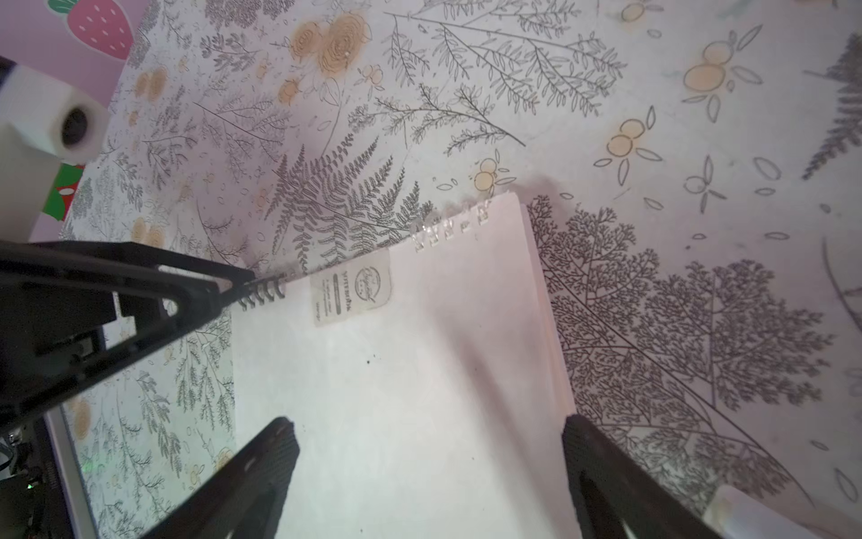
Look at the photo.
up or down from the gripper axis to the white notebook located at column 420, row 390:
down
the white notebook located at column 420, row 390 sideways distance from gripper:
left: 0.004 m
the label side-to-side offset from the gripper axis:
left: 0.047 m
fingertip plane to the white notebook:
0.046 m
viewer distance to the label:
0.184 m
